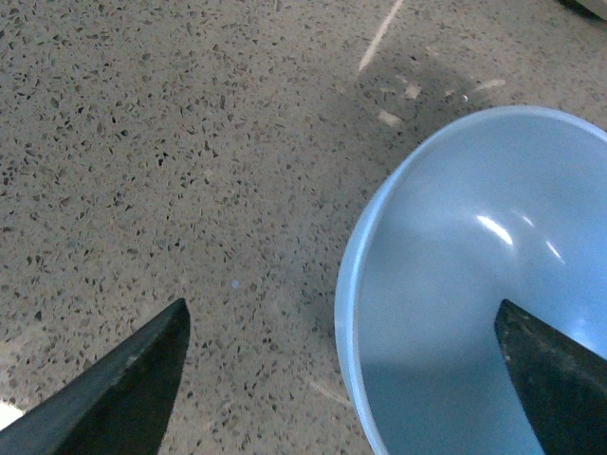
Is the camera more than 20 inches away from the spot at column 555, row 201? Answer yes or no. no
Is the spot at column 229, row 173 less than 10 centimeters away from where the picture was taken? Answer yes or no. no
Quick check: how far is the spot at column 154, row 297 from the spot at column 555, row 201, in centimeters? 17.8 centimeters
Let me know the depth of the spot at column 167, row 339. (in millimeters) 84 millimeters
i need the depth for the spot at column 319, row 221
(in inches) 6.8 inches
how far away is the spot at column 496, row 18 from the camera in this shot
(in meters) 0.220 meters
